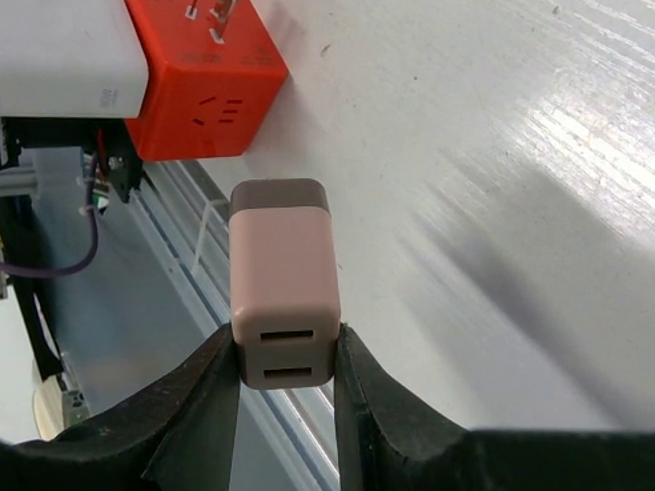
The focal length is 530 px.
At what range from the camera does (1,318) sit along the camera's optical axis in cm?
256.5

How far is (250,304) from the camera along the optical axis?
118 millimetres

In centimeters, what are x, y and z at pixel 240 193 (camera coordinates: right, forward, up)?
(-2.3, 13.9, 1.4)

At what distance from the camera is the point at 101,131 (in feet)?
1.428

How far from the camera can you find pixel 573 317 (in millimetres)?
155

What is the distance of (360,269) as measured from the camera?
0.227 meters

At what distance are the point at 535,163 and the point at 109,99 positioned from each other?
0.171m

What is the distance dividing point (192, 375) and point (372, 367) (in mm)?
36

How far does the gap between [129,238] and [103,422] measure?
0.412 m

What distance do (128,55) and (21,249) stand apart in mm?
710

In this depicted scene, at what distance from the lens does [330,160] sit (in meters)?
0.231

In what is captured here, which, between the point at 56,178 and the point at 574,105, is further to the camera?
the point at 56,178

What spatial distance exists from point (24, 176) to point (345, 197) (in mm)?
672

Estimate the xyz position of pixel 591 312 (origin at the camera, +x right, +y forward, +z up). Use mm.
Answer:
(75, 151, -19)

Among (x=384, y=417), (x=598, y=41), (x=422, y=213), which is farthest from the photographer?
(x=422, y=213)

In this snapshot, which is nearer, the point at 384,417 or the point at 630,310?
the point at 384,417

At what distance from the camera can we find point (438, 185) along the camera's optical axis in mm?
187

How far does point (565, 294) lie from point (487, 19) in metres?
0.086

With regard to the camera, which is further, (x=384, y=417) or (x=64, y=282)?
(x=64, y=282)

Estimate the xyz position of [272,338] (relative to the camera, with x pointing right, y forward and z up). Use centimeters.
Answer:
(-1.3, 12.4, -2.2)

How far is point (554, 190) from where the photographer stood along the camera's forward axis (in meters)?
0.155

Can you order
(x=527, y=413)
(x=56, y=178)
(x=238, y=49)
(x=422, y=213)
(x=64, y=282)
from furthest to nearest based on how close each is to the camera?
(x=64, y=282), (x=56, y=178), (x=238, y=49), (x=422, y=213), (x=527, y=413)

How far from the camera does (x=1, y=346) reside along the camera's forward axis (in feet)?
8.106
